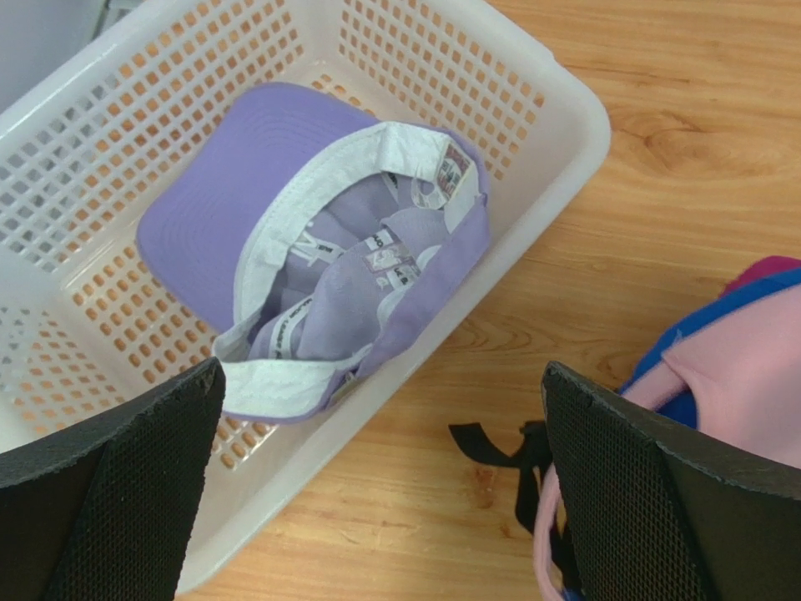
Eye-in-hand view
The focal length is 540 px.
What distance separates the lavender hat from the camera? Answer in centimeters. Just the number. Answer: 37.9
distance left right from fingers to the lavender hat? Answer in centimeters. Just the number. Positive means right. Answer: -5.2
